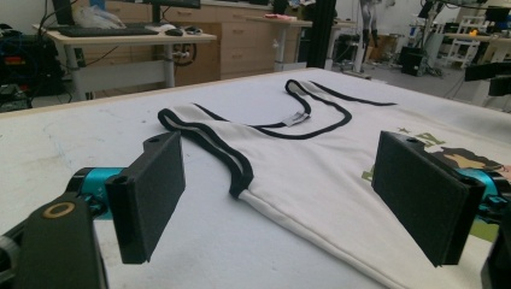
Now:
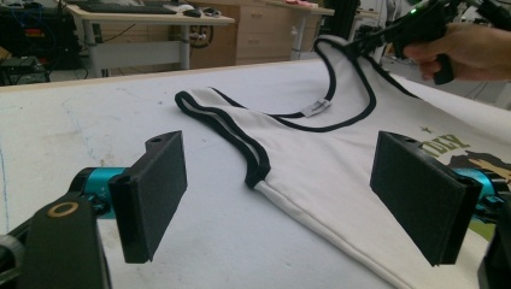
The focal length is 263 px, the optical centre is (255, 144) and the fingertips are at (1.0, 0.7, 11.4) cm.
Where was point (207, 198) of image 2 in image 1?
[192, 210]
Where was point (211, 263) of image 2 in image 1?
[197, 273]
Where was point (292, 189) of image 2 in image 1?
[275, 196]
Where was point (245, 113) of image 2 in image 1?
[227, 126]
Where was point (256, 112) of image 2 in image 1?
[238, 124]
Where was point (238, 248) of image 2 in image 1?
[223, 257]
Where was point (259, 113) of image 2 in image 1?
[242, 125]
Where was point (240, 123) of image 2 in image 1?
[223, 136]
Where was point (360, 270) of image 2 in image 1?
[344, 268]
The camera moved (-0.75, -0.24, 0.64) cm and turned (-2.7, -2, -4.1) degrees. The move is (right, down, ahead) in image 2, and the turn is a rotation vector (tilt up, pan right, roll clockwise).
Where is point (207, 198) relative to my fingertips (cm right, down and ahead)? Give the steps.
Match in image 1: (192, 210)
Lens distortion: small
Without the rotation = (192, 210) rotated by (2.7, 2, 4.1) degrees = (198, 192)
Disparity in x = 198 − 207 = -9 px, too small to triangulate
Estimated depth ≈ 18.4 cm
Right of the camera = (x − centre x) × depth ÷ focal length = (207 − 255) × 18.4 ÷ 263 = -3.4 cm
Down from the camera = (y − centre y) × depth ÷ focal length = (198 − 144) × 18.4 ÷ 263 = 3.8 cm
Offset = (right, down, depth) − fingertips = (-3.4, 3.8, 18.4) − (1.0, 0.7, 11.4) = (-4.4, 3.1, 7.0) cm
Between the fingers? no
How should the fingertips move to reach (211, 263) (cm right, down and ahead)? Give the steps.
Match in image 1: (197, 273)
Lens distortion: small
Without the rotation = (197, 273) rotated by (2.7, 2, 4.1) degrees = (199, 253)
Disparity in x = 199 − 211 = -12 px
Pixels from centre = 199 − 255 = -56 px
Depth = (focal length × move right − pixels from centre × move ahead) ÷ disparity = (263 × (-0.75) − (-56) × 0.64) ÷ (-12) = (-197.25 − (-35.84)) ÷ (-12) = -161.41 ÷ (-12) = 13.5 cm
Right of the camera = (x − centre x) × depth ÷ focal length = (211 − 255) × 13.5 ÷ 263 = -2.3 cm
Down from the camera = (y − centre y) × depth ÷ focal length = (263 − 144) × 13.5 ÷ 263 = 6.1 cm
Offset = (right, down, depth) − fingertips = (-2.3, 6.1, 13.5) − (1.0, 0.7, 11.4) = (-3.3, 5.4, 2.1) cm
Between the fingers? no
